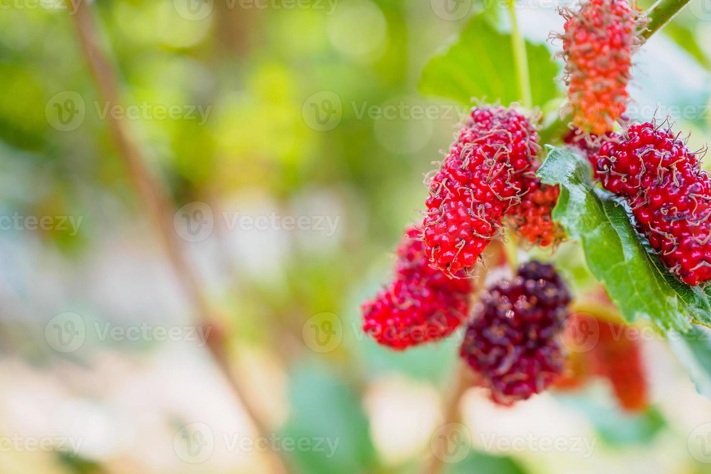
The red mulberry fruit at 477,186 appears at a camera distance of 108 millimetres.
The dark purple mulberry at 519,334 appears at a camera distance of 134 millimetres.
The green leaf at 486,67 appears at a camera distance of 153 millimetres.
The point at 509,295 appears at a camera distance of 134 millimetres.
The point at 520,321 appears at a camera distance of 134 millimetres.
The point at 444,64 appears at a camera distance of 154 millimetres.
